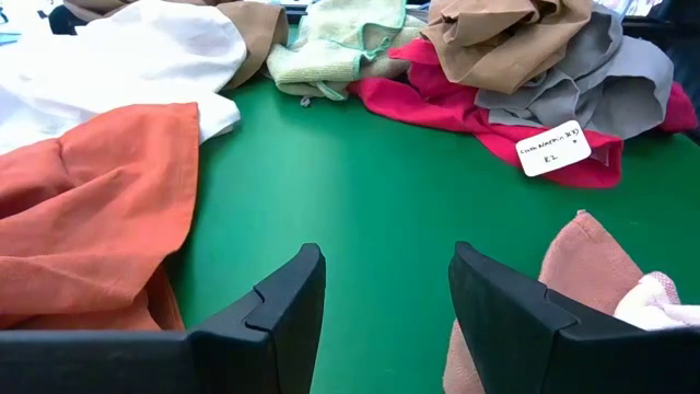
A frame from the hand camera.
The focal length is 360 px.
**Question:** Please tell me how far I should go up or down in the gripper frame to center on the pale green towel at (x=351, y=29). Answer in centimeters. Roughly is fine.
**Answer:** Up by 11 cm.

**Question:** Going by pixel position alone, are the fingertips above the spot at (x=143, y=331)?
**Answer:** Yes.

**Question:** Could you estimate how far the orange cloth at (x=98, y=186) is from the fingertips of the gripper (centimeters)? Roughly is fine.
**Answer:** 25 cm.

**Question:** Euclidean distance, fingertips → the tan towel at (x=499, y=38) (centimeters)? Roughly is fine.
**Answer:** 31 cm.

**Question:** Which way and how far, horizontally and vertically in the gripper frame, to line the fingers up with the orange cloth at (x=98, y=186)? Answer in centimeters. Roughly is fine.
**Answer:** Left by 20 cm / down by 2 cm.

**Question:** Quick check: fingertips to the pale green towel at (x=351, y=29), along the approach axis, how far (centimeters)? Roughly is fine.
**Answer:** 42 cm.

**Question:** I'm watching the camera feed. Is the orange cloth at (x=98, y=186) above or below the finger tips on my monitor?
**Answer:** Above.

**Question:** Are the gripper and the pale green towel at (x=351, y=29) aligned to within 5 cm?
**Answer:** No.

